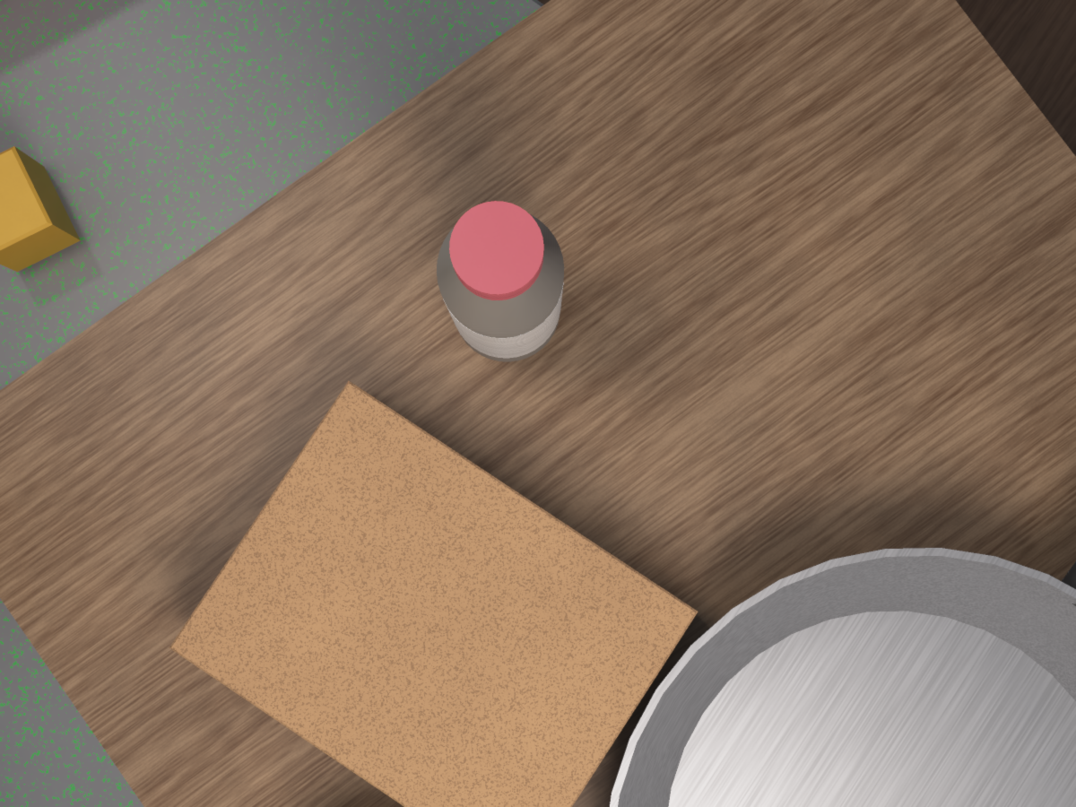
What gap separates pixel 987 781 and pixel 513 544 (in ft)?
0.712

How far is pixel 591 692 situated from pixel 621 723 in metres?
0.016

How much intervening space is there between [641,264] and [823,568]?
147mm

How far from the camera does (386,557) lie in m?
0.511

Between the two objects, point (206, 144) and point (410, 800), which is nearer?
point (410, 800)

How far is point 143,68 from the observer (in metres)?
0.570

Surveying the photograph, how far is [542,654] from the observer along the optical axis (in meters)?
0.508

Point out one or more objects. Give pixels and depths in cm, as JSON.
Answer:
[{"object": "box", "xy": [430, 621], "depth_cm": 50.9}]

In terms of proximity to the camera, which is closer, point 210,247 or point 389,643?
point 389,643

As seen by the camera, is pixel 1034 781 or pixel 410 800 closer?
pixel 410 800

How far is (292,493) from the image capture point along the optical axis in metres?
0.513

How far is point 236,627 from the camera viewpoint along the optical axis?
1.670ft

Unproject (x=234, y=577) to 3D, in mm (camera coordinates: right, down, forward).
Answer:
(-115, 66, 510)

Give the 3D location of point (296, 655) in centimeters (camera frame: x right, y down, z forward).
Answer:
(-9.1, 9.5, 50.8)

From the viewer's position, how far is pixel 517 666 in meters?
0.508

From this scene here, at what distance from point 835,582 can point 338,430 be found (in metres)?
0.200

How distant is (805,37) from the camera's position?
570 millimetres

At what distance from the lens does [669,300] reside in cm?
56.2
